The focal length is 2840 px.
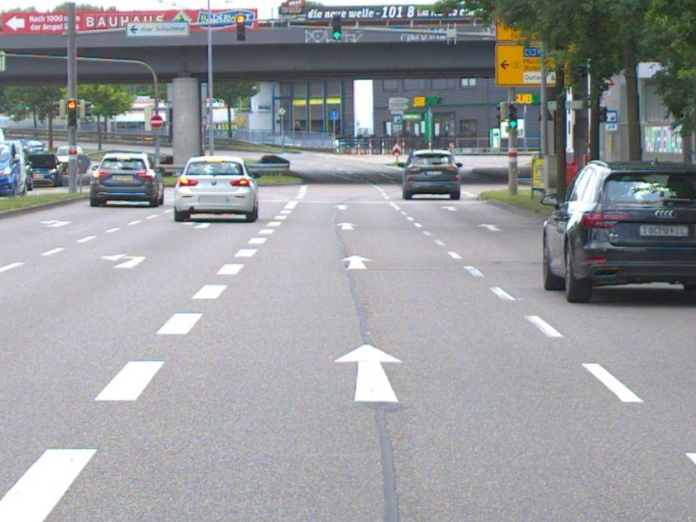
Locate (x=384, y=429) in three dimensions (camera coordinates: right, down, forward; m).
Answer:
(0.19, 0.91, 15.44)

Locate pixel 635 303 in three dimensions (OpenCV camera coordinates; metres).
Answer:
(2.75, 0.41, 27.27)

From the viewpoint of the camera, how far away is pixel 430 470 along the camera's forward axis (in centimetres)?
1359

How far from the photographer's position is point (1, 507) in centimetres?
1205

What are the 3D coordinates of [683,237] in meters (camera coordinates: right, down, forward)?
(3.21, -0.22, 27.13)

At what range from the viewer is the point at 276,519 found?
38.5ft

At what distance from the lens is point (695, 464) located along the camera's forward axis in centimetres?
1392

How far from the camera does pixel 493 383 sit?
18.6m

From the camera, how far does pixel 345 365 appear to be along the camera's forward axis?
19.6m

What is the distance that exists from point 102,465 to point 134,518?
6.27 feet

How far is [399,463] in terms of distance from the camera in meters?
13.8

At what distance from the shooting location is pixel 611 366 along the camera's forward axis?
1986 centimetres

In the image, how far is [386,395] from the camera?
17.5 meters
